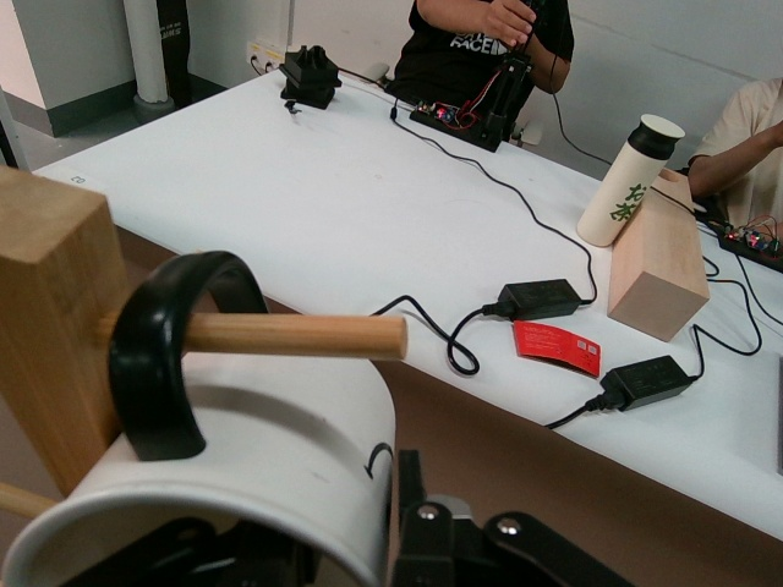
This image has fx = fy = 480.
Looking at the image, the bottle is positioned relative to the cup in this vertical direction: up.
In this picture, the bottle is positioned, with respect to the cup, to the right.
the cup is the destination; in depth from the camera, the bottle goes closer
